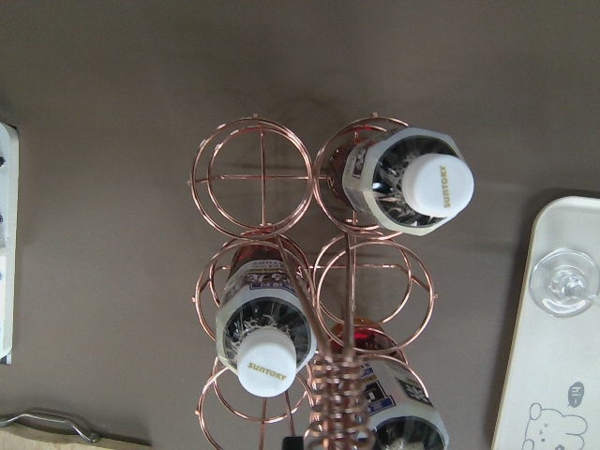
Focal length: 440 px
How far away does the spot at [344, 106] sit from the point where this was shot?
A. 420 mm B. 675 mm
A.
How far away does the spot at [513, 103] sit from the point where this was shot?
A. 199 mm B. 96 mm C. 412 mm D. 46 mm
C.
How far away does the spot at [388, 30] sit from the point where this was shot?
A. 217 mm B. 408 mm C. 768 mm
B.
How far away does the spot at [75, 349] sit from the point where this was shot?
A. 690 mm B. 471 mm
B.
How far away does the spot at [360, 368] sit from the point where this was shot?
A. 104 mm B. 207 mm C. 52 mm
B.
